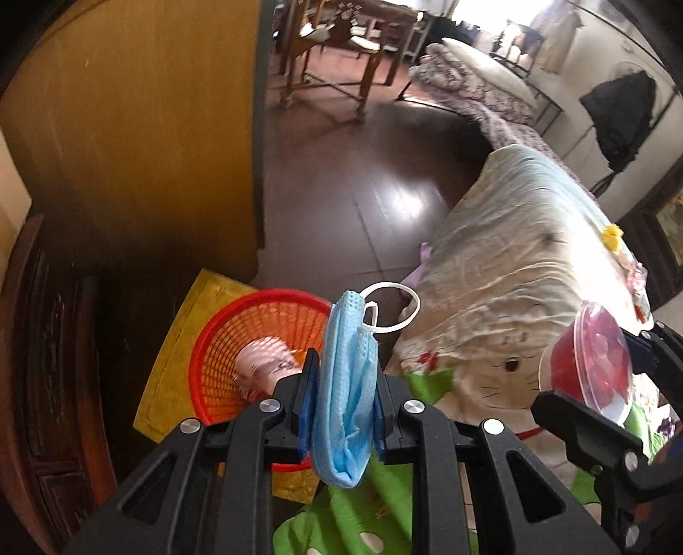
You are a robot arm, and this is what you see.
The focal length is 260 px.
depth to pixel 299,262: 74.8 centimeters
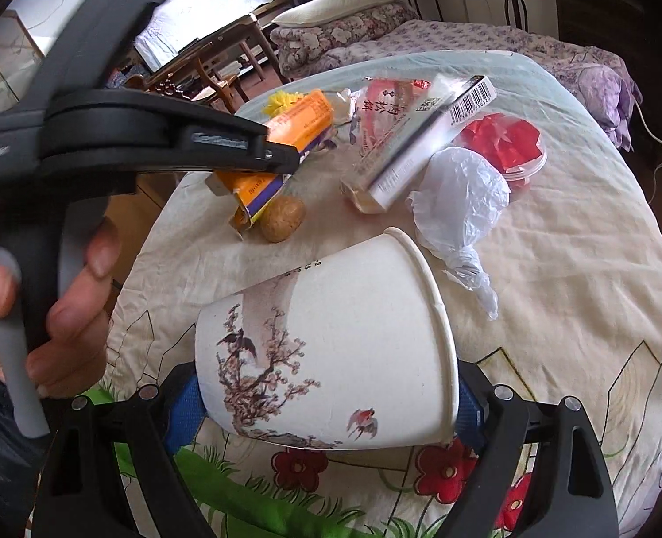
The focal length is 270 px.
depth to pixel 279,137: 15.9 centimeters
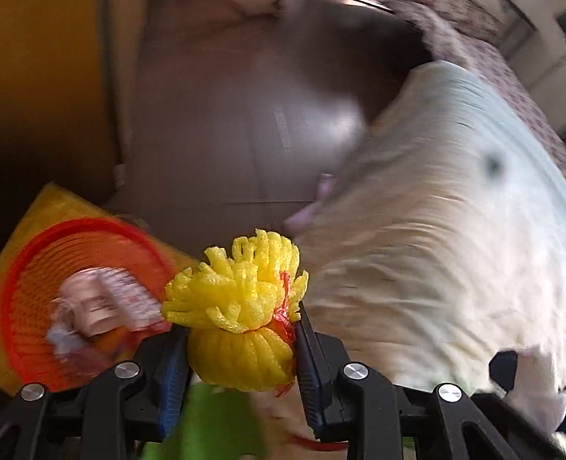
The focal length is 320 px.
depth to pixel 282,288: 10.0 centimeters
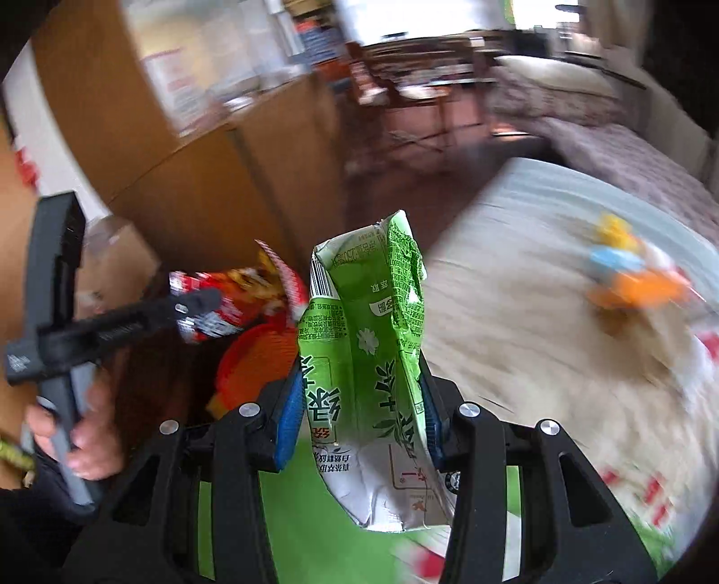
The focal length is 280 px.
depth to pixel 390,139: 172.6 centimeters
